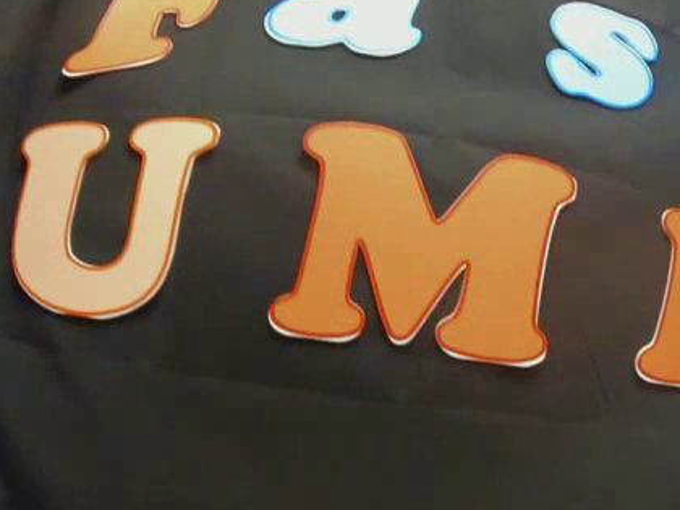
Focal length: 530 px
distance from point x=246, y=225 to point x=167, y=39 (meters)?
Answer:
0.395 meters
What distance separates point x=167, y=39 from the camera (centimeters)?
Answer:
71.9 centimeters
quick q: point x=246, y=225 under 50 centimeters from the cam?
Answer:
No
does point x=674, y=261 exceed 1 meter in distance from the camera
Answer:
No
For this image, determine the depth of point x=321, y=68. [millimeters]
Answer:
695 millimeters
